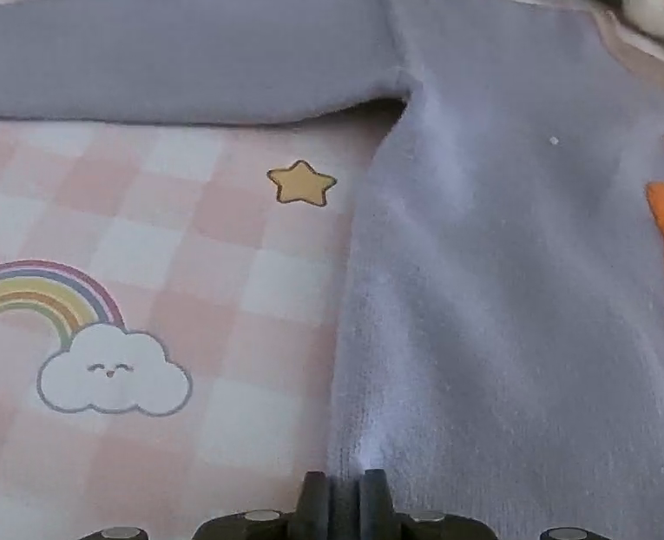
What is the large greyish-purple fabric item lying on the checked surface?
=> A long-sleeved top
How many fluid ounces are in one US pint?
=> There are 16 US fluid ounces in one US pint.
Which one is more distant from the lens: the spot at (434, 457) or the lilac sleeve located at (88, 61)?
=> the lilac sleeve located at (88, 61)
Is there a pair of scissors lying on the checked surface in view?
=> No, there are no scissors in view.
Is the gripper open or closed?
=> The gripper is nearly closed, with only a narrow gap between its fingers.
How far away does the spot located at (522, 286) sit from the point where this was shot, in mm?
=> 217 mm
